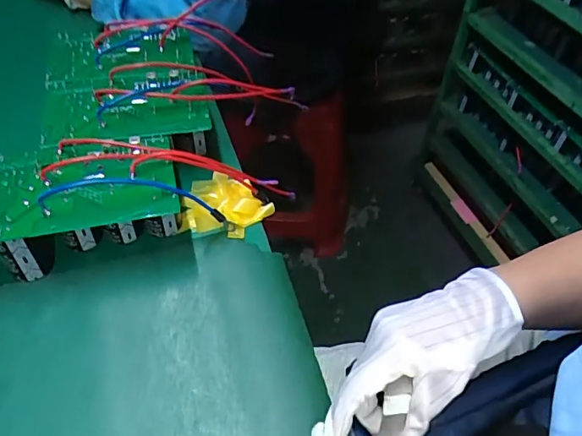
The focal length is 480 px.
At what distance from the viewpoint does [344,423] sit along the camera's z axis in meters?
0.33

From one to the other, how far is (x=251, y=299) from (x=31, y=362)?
169 mm

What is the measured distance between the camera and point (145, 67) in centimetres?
52.5

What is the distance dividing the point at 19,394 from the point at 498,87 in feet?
3.65

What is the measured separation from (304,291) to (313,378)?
34.93 inches

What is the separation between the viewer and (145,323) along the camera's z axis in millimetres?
399

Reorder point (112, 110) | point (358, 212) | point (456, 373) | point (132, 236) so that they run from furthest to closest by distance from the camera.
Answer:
point (358, 212) > point (112, 110) > point (132, 236) > point (456, 373)

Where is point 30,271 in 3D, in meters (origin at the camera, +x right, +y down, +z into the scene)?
(-0.215, 0.045, 0.412)

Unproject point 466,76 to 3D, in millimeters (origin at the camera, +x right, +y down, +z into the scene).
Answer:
(450, -363, 1207)

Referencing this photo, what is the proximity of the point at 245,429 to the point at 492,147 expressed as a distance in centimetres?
104.8

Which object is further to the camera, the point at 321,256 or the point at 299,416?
the point at 321,256

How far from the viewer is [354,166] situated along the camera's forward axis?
55.02 inches

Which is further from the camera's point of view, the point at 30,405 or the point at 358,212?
the point at 358,212

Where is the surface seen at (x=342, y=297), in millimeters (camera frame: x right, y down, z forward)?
(135, 208, 1255)

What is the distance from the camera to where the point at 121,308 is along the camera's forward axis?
0.41 m

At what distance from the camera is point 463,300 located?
348mm

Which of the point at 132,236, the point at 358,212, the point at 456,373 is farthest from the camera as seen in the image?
the point at 358,212

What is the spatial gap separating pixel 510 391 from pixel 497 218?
2.795ft

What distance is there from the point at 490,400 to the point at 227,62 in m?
0.54

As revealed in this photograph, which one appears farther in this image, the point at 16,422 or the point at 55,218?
the point at 55,218

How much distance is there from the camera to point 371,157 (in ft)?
4.65

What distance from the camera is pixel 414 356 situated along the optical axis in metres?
0.32

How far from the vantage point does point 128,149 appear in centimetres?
45.2
